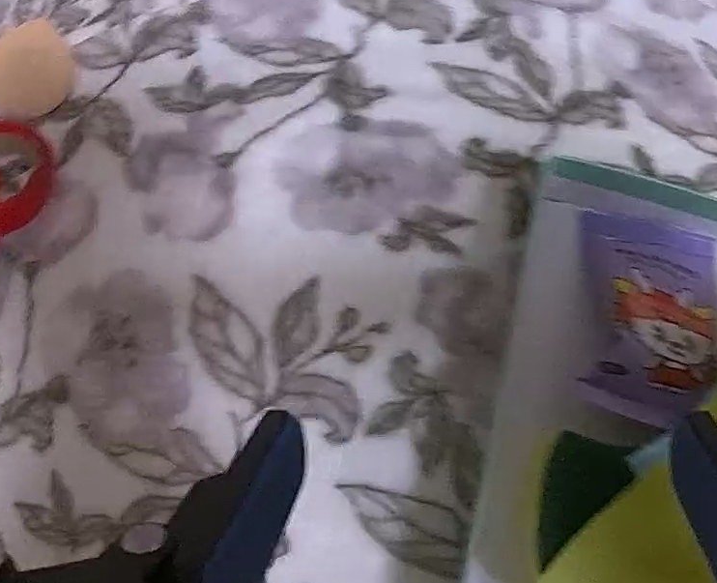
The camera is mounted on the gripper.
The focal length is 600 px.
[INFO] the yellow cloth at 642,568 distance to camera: 15.1 centimetres.
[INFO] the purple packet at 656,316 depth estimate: 18.7 centimetres.
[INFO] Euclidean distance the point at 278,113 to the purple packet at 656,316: 18.3 centimetres.
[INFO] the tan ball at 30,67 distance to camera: 24.4 centimetres.
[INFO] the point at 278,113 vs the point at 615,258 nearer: The point at 615,258.
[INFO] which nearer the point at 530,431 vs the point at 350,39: The point at 530,431.
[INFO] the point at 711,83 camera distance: 26.5 centimetres.
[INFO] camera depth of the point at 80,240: 24.5 centimetres.
